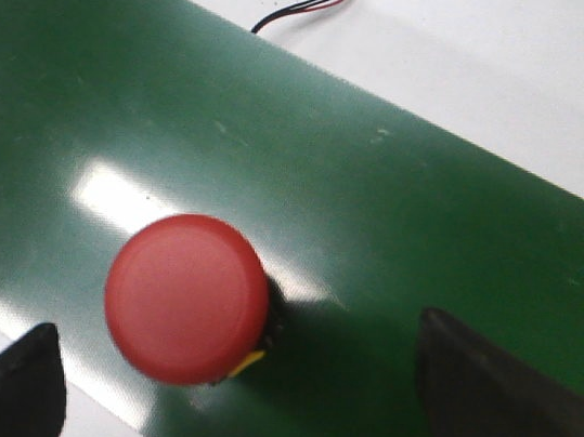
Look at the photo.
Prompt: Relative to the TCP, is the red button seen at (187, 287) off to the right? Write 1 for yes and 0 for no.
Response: 0

